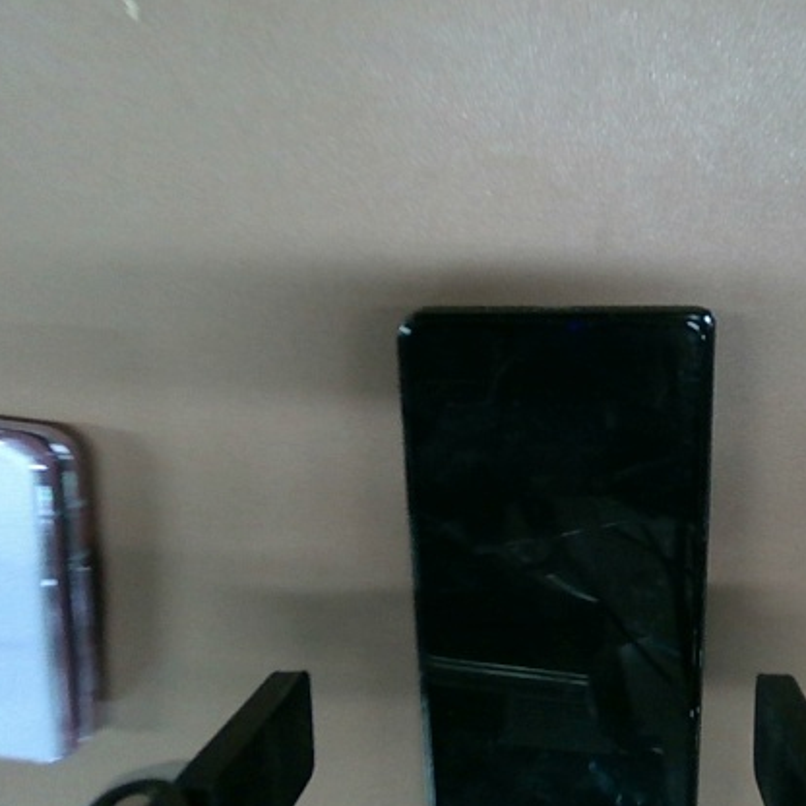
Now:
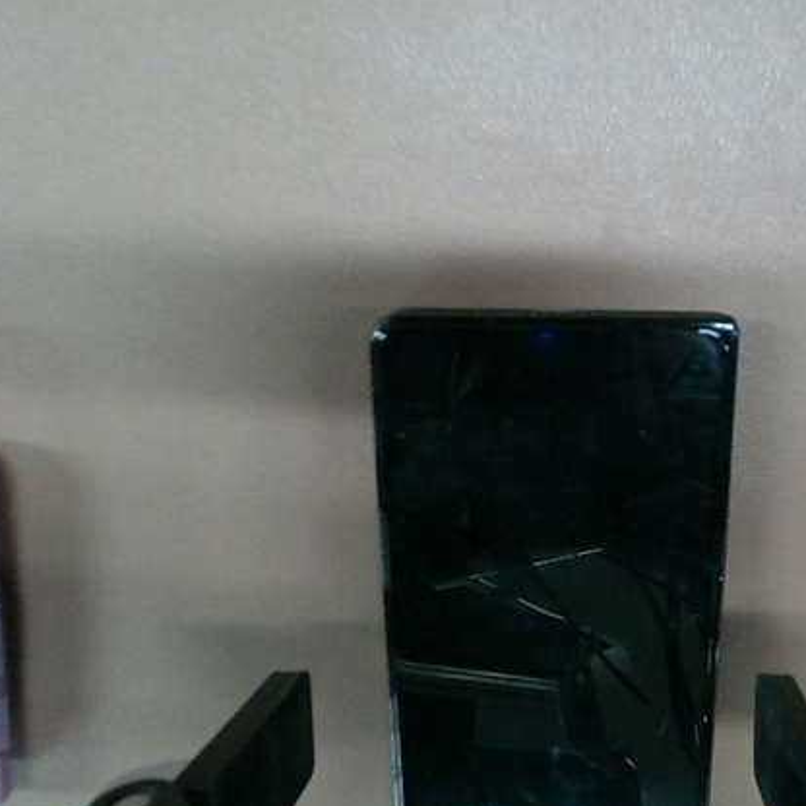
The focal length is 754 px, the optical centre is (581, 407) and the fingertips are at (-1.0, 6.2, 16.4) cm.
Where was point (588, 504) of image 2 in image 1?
[588, 473]
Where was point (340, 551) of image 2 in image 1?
[376, 524]
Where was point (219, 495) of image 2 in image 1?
[272, 472]
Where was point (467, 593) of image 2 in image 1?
[501, 565]
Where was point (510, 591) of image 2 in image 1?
[541, 565]
